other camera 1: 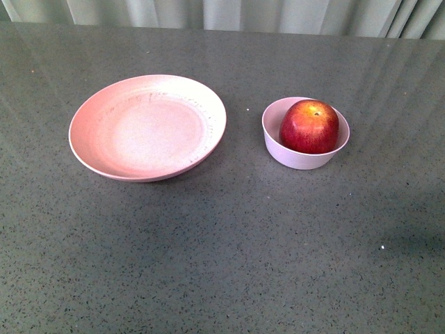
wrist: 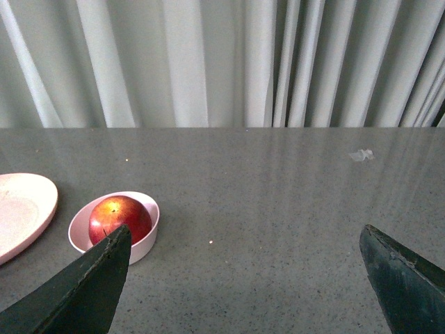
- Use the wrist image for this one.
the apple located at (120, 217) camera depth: 13.4 inches
